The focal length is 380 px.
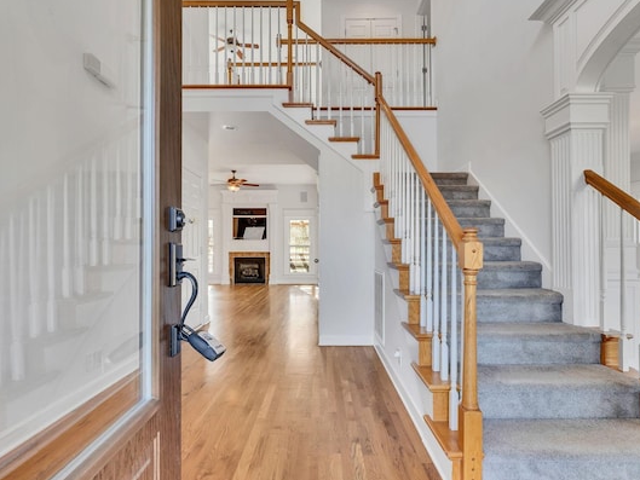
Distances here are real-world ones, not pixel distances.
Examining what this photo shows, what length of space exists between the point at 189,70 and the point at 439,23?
3.26 metres

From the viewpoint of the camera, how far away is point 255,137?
494 centimetres

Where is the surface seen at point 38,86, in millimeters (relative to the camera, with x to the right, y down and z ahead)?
(-510, -278, 697)

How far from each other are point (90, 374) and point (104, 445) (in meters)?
0.15

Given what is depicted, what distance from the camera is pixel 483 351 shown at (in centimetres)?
222

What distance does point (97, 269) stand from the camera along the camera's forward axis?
0.72 m

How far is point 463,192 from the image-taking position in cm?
384

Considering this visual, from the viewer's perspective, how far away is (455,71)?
431cm

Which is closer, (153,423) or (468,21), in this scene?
(153,423)

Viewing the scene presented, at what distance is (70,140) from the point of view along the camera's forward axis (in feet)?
2.32

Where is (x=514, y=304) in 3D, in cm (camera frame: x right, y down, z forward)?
(131, 43, 252)

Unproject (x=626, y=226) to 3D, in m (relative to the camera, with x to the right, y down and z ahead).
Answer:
(2.02, -0.09, 2.45)

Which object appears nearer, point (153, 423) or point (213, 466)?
point (153, 423)

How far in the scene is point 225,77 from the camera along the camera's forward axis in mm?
5593

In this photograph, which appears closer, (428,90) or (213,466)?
(213,466)

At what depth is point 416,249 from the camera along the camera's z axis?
8.23 ft

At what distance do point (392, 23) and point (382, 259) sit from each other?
15.7 ft

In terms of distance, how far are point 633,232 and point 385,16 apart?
544 centimetres

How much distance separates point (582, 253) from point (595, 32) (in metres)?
1.29

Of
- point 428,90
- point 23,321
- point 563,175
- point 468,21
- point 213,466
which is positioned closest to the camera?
point 23,321

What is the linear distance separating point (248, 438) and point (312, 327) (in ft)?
9.53

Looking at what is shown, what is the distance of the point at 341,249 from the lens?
4.08 metres

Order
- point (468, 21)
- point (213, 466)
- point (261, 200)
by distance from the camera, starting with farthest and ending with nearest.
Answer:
point (261, 200), point (468, 21), point (213, 466)
